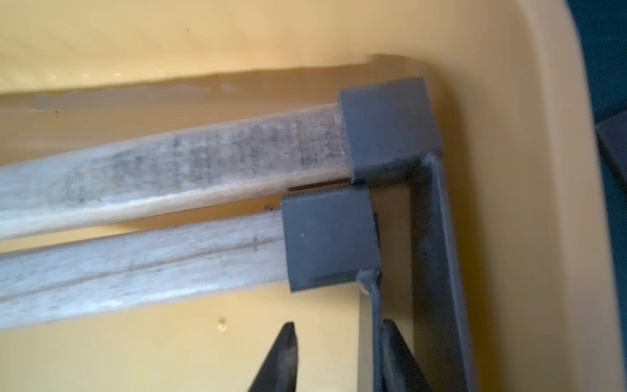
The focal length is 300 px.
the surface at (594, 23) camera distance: 11 cm
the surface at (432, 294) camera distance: 10 cm
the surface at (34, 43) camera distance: 15 cm
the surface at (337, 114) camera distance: 10 cm
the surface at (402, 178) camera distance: 11 cm
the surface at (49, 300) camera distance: 11 cm
